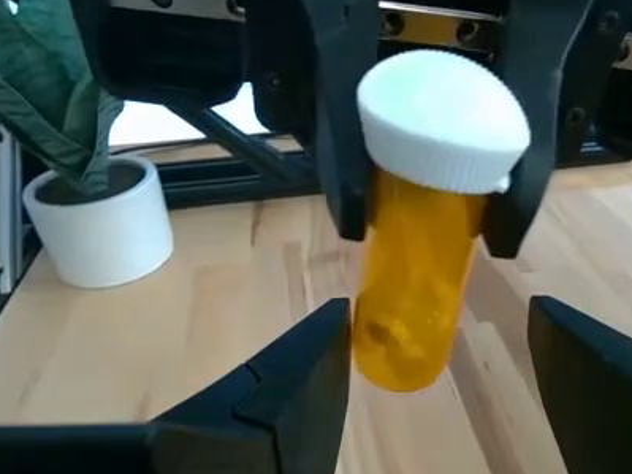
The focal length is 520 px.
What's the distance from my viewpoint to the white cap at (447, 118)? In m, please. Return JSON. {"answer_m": 0.081}
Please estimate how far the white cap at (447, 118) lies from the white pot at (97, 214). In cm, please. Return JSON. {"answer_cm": 38.3}
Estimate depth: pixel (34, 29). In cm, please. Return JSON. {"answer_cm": 39.1}
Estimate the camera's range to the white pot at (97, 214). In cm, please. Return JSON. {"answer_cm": 41.8}
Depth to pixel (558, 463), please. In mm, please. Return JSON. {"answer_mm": 268}
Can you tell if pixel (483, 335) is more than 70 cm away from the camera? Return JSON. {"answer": false}
